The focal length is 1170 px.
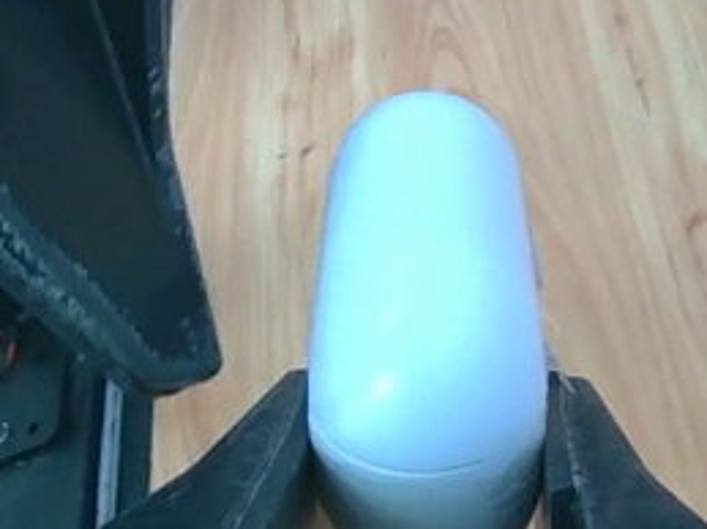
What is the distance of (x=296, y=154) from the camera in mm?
574

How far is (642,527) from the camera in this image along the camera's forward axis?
0.296 feet

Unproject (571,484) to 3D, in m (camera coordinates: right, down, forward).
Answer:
(0.019, 0.019, 0.101)

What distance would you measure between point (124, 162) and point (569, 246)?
34.5cm

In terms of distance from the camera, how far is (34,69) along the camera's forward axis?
4.87 inches

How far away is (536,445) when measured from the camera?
11.1cm

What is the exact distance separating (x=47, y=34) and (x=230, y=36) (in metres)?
0.535

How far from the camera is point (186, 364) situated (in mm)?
126

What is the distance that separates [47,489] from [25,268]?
18.14 inches

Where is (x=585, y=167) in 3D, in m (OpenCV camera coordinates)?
(0.096, -0.040, 0.473)

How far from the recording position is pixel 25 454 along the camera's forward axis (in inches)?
22.31

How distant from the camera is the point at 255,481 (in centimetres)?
10.6

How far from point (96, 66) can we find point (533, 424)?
63 mm

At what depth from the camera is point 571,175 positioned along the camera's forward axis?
18.67 inches

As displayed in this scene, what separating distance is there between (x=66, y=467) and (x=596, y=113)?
0.946ft

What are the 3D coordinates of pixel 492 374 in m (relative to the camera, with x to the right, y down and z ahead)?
(0.013, 0.010, 0.107)

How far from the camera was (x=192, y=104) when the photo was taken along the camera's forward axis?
641 mm

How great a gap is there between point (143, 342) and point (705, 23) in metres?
0.406
